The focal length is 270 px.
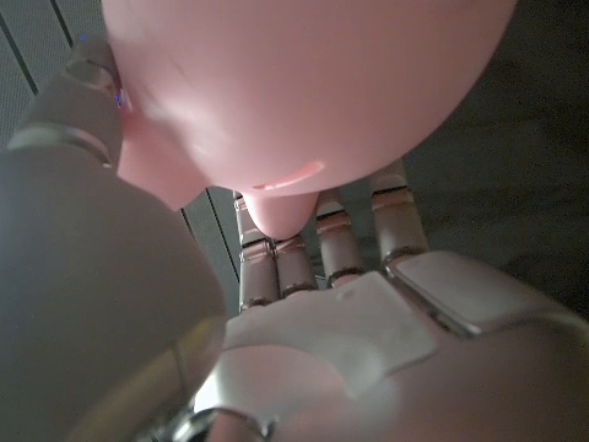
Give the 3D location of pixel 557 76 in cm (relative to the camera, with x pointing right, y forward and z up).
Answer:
(41.4, 50.8, 21.1)

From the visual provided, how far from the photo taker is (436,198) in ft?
2.03

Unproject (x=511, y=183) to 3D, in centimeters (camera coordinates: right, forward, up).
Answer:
(39.0, 56.6, 6.2)

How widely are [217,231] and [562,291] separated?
1477 millimetres

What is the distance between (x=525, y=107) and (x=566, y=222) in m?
0.20

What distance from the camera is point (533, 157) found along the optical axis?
0.55m

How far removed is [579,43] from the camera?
19.35 inches

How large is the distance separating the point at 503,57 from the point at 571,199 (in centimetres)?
25.1

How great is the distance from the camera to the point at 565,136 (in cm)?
52.2

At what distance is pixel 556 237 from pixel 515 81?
26.4 centimetres

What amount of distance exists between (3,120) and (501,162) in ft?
5.11

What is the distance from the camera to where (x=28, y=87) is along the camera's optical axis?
987 mm

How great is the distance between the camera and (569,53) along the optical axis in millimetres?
497

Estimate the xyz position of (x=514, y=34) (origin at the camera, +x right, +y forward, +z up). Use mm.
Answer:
(356, 515, 281)

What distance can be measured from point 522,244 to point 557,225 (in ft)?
0.19

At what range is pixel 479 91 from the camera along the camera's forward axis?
54.8 cm

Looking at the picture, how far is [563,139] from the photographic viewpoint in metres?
0.52

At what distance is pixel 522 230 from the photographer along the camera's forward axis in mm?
578
